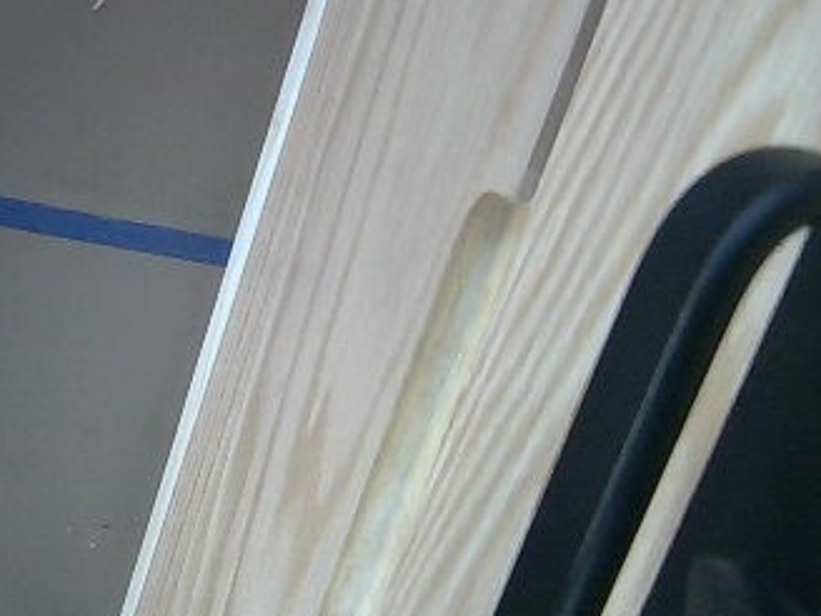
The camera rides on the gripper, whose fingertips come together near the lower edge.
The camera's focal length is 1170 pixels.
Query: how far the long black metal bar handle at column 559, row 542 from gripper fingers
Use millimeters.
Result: About 32 mm.
